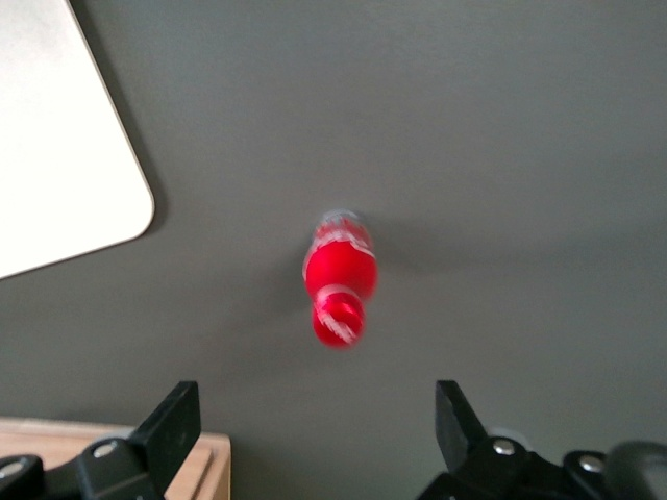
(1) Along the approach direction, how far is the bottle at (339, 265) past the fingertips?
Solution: Roughly 10.3cm.
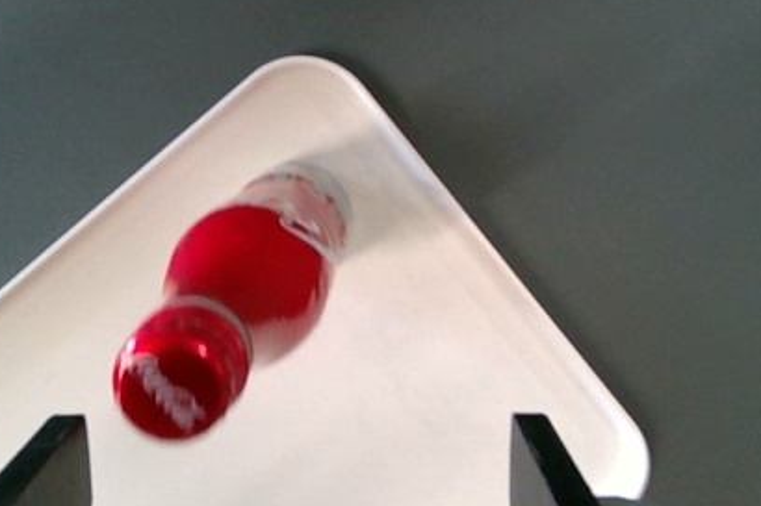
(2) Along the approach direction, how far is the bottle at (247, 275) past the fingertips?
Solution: Roughly 5.9cm.
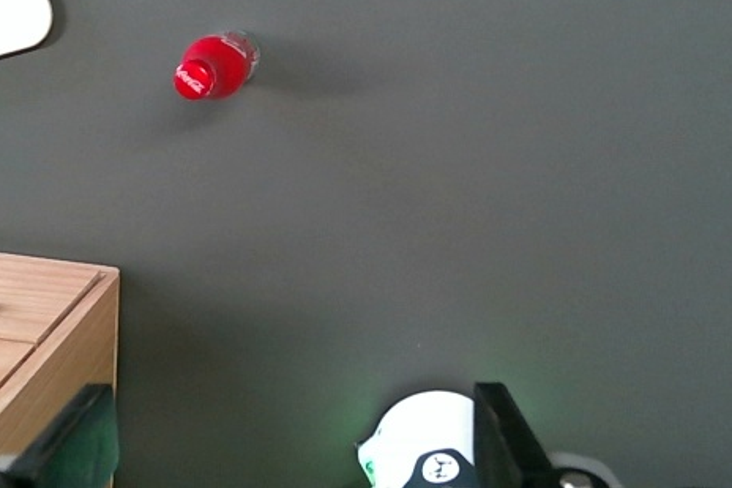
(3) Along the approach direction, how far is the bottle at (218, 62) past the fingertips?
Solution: Roughly 33.9cm.
